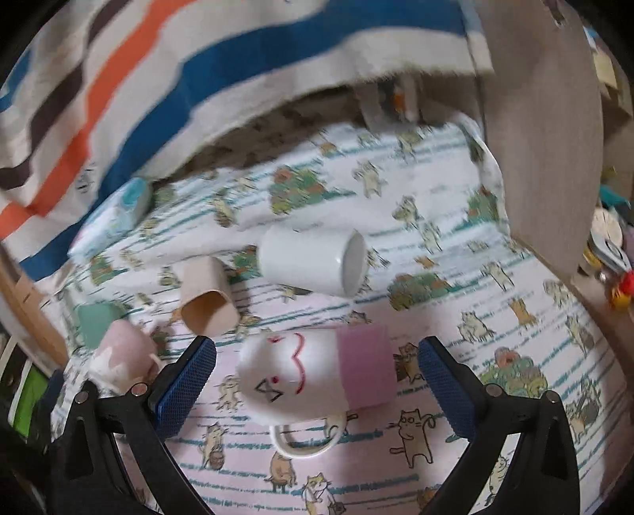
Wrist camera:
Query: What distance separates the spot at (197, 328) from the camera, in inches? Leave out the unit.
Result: 11.4
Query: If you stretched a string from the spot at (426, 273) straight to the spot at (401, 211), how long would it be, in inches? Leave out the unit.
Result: 4.0
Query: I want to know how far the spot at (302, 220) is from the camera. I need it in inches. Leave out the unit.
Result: 12.7
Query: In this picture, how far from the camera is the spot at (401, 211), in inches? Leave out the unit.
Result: 13.0
